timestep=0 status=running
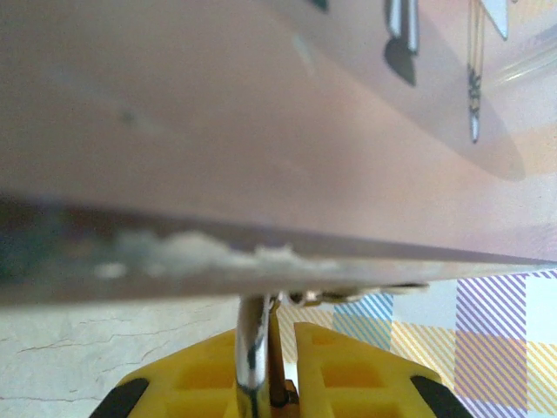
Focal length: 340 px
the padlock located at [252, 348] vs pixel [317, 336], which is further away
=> Pixel [317, 336].
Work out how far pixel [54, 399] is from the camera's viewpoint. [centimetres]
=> 14.6 centimetres.
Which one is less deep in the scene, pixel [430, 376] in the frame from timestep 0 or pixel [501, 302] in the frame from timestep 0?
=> Pixel [430, 376] in the frame from timestep 0.
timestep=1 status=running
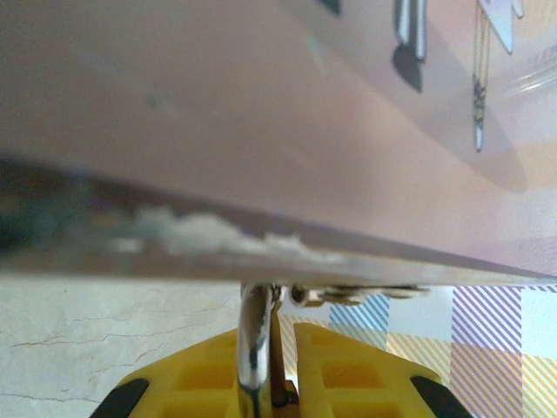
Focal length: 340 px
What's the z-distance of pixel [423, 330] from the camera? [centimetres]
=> 49.8 centimetres.
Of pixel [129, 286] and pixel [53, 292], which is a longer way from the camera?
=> Pixel [129, 286].
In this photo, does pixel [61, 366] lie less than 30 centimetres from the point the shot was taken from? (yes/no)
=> Yes.
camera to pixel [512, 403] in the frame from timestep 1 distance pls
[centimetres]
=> 45.1 centimetres.
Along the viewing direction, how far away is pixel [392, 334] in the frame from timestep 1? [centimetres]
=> 50.7 centimetres.
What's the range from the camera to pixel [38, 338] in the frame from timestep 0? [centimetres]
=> 13.6 centimetres.
